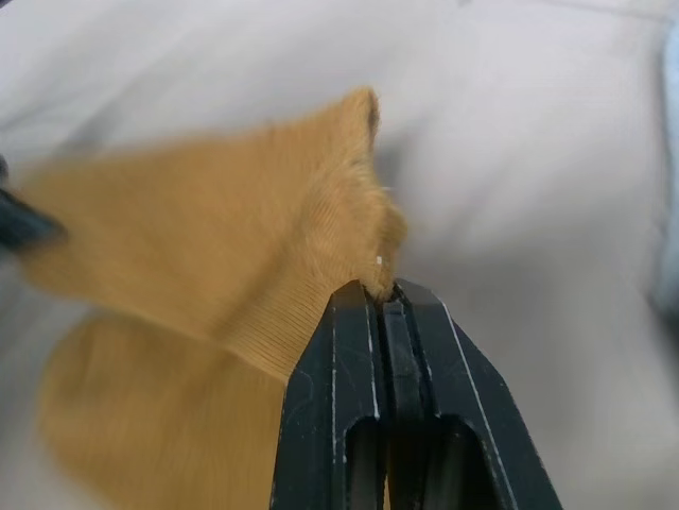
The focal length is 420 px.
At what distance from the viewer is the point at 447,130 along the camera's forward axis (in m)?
0.179

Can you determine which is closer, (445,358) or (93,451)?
(445,358)

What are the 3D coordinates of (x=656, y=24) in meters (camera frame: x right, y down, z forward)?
(0.139, -0.099, 0.178)

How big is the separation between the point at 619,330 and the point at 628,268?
2.2cm

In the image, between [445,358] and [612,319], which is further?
[612,319]

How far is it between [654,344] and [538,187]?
64 millimetres

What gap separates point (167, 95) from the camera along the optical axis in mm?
265

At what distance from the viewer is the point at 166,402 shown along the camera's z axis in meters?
0.136

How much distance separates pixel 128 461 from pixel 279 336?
0.235 ft

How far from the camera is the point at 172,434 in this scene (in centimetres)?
13.1

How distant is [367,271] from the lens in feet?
0.279

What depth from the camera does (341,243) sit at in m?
0.095

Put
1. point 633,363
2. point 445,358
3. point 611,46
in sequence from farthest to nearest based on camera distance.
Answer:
point 611,46
point 633,363
point 445,358

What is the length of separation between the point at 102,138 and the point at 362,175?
0.766 feet

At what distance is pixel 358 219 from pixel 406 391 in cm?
4.1

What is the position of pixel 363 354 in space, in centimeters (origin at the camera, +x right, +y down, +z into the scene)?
(0.5, 1.6, 6.5)

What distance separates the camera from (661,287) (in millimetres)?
125

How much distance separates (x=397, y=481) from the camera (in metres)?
0.064

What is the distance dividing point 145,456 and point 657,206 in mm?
186

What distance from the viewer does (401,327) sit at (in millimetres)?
70

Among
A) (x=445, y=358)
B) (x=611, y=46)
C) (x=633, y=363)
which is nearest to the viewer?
(x=445, y=358)

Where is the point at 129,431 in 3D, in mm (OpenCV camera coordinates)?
(-67, 59, 137)
